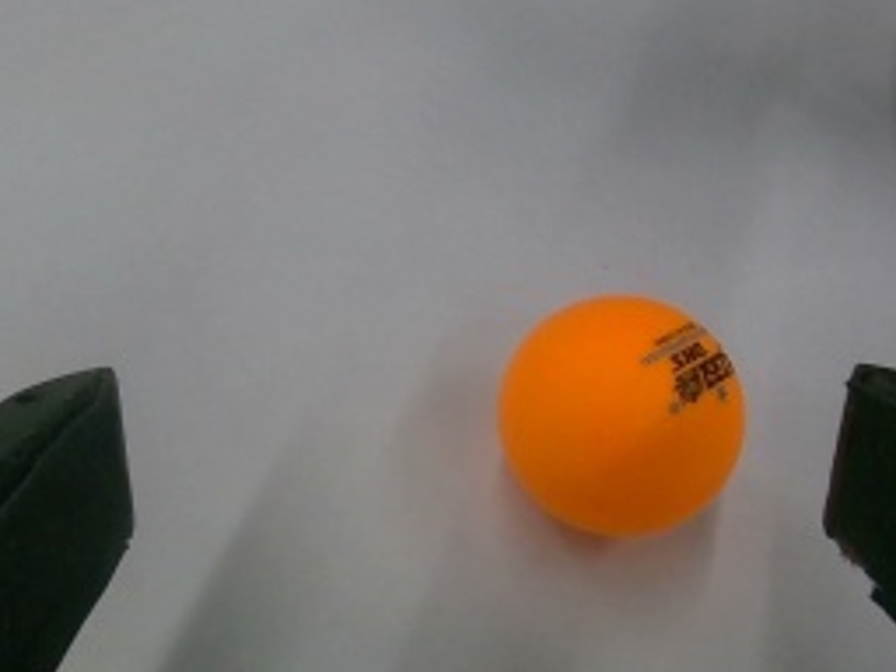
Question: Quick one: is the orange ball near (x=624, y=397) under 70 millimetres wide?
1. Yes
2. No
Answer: 1

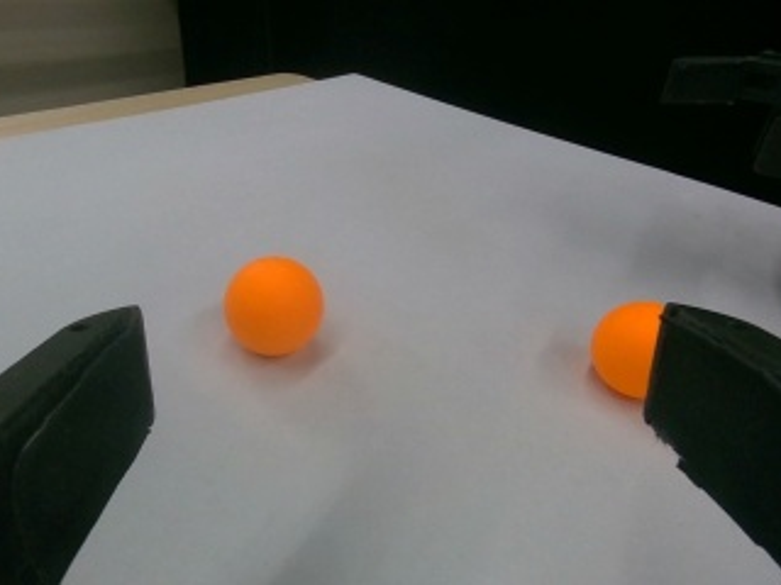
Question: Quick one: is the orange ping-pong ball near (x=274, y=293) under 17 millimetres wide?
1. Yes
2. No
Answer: 2

